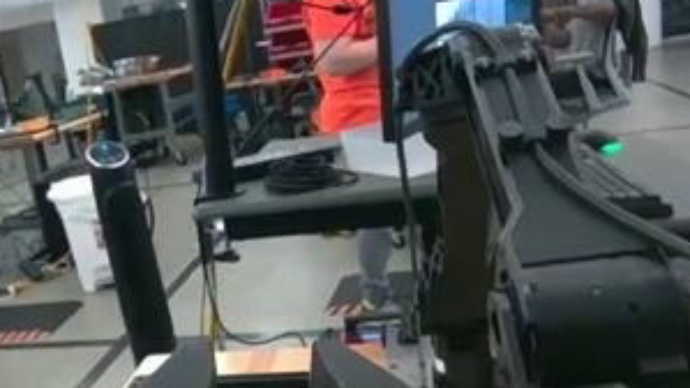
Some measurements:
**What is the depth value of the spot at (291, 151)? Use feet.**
4.6 feet.

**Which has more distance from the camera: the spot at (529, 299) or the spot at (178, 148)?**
The spot at (178, 148).

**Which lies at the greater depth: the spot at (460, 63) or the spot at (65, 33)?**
The spot at (65, 33).

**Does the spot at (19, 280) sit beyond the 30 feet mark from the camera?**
No.

